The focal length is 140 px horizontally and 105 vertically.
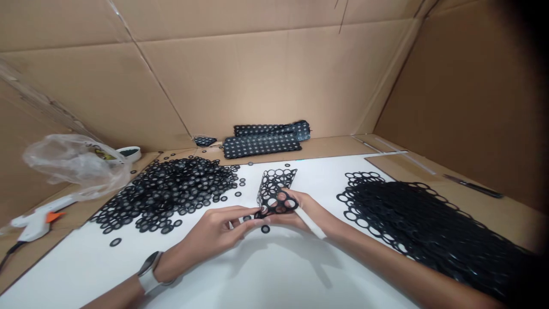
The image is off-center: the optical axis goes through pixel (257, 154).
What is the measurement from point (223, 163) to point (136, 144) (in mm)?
417

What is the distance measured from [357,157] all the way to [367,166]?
6.0 cm

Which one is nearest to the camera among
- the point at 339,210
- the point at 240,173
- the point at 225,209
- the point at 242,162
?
the point at 225,209

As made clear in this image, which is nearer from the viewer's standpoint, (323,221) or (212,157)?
(323,221)

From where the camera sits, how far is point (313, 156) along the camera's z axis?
0.514 m

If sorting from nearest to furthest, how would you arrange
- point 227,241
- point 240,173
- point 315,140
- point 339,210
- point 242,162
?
1. point 227,241
2. point 339,210
3. point 240,173
4. point 242,162
5. point 315,140

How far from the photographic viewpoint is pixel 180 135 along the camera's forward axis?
0.571 m

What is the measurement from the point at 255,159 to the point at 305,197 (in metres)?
0.278

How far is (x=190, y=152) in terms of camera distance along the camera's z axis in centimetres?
59.6

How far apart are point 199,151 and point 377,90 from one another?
74.3 cm

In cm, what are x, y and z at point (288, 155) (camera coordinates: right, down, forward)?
(11.9, 0.4, 52.8)

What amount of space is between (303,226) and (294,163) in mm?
290

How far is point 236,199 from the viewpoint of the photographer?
36.8cm

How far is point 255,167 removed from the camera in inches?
18.90

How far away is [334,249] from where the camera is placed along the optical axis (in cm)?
25.2

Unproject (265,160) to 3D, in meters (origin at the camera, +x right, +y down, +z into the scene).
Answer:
(0.030, 0.027, 0.507)

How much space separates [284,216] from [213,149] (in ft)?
1.528

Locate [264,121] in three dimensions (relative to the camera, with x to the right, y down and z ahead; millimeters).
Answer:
(29, -182, 560)

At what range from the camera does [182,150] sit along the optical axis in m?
0.606

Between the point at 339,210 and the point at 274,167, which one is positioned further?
the point at 274,167

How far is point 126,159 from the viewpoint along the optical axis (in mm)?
494

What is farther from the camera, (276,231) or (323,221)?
(276,231)

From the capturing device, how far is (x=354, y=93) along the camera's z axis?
0.488 metres
